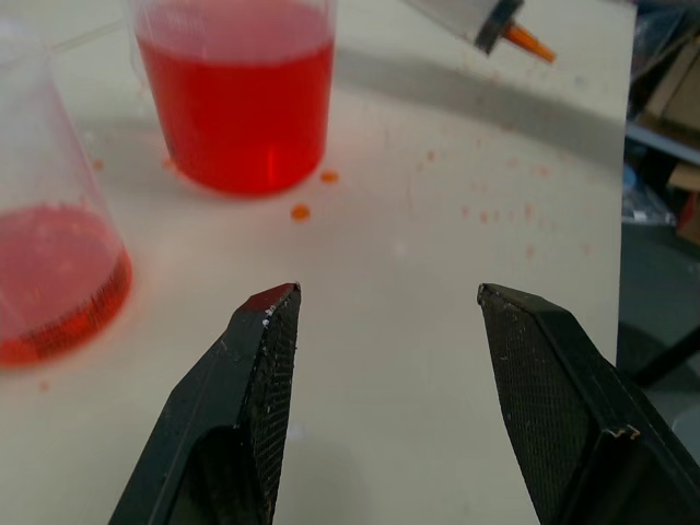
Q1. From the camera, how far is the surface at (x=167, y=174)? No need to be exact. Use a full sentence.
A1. From the viewpoint of this photo, the surface at (x=167, y=174) is 0.22 m away.

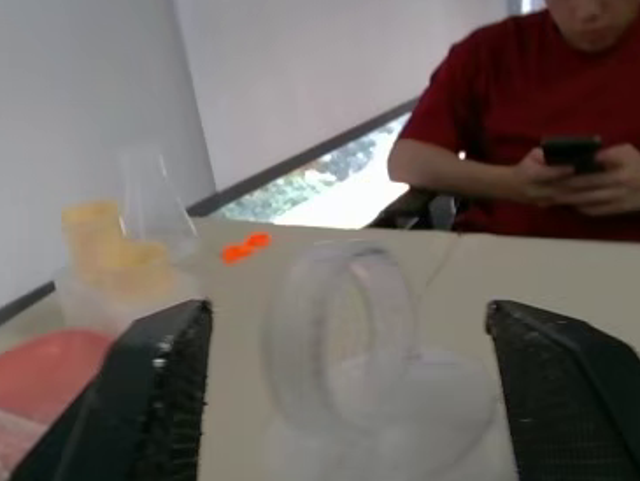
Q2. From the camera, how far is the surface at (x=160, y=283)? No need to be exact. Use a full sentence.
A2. From the viewpoint of this photo, the surface at (x=160, y=283) is 0.57 m away.

